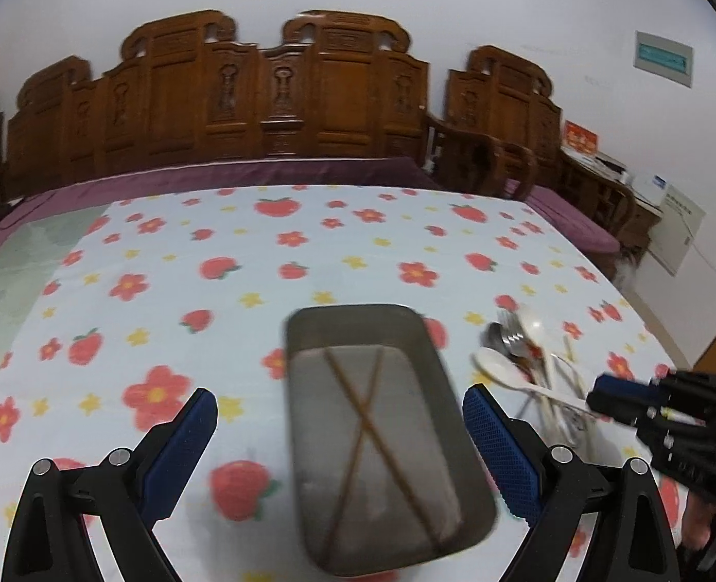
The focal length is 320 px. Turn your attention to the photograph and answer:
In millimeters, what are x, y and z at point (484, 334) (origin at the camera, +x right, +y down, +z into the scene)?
(147, 49, 346)

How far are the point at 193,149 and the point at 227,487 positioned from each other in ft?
4.072

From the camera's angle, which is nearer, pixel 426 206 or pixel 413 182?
pixel 426 206

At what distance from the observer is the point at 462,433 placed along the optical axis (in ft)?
0.662

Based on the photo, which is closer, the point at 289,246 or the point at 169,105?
the point at 289,246

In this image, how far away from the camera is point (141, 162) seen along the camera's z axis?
39.42 inches

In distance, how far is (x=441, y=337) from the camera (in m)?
0.335

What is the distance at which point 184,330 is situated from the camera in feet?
0.969

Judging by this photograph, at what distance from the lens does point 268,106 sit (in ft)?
3.440

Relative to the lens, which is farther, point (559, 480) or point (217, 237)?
point (217, 237)

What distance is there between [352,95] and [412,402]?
1.210m

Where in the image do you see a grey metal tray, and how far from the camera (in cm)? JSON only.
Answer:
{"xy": [357, 315], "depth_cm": 28.2}

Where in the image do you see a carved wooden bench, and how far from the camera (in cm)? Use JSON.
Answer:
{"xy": [259, 101], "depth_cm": 103.0}

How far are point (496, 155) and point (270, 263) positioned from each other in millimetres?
685

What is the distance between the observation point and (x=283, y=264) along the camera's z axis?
404mm

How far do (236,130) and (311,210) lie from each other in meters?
0.809

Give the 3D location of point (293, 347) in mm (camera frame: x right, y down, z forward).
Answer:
(-57, 51, 276)

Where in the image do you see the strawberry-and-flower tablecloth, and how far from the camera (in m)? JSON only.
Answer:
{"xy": [161, 281], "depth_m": 0.348}

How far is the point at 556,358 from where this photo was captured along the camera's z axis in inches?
12.85

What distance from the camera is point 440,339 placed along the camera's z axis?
334mm
